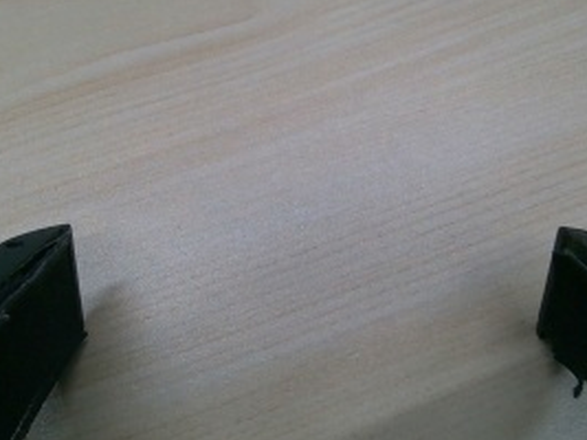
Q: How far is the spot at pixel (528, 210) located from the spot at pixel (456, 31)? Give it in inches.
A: 2
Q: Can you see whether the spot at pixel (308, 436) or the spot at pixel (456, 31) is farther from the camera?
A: spot at pixel (456, 31)
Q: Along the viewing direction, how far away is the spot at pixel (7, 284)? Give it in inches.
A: 3
